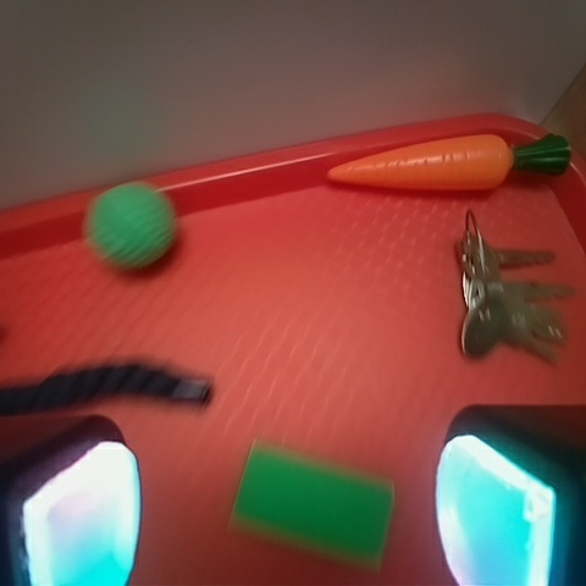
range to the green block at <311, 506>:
164mm
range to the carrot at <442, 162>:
202mm
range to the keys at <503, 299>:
194mm
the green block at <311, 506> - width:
37mm
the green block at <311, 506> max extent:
65mm
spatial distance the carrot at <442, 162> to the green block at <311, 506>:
174mm
